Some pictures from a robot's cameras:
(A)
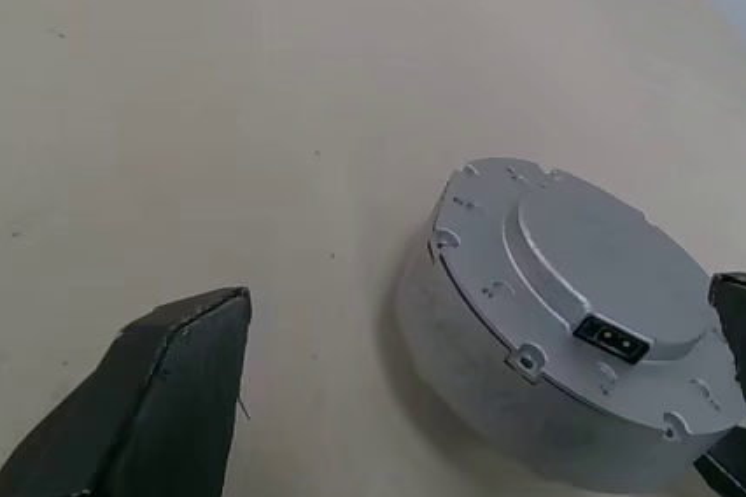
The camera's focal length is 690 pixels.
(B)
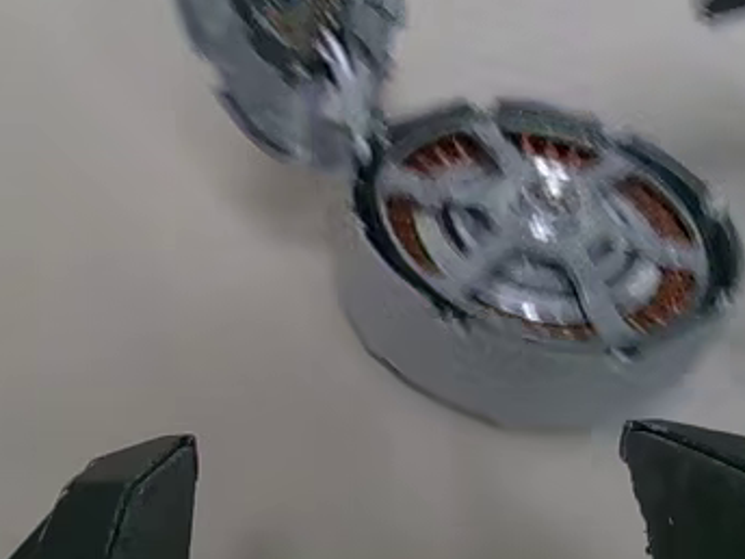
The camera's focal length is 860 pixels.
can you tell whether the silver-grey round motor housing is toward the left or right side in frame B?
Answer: right
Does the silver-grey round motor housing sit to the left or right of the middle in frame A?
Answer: right
